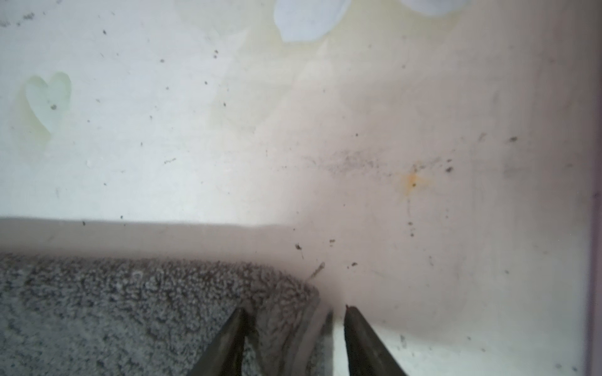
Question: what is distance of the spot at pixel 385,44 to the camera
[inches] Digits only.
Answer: 3.8

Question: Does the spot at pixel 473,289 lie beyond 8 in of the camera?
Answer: nope

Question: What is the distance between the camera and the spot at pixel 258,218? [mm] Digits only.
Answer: 107

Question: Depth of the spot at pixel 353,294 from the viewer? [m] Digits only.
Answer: 0.101

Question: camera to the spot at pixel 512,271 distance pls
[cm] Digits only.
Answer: 9.0

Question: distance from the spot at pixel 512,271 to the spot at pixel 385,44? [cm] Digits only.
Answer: 10.9

